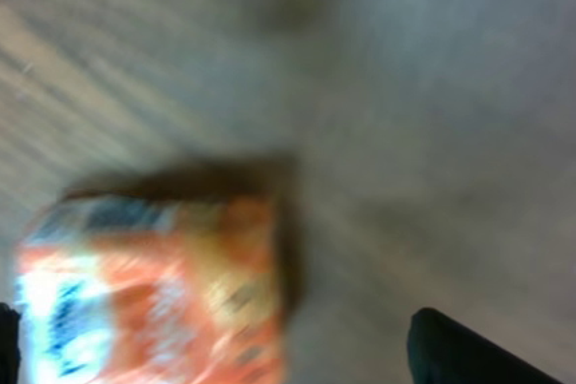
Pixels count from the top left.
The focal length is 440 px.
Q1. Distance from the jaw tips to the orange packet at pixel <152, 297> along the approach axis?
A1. 1.8cm.

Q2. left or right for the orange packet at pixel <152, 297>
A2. Left.

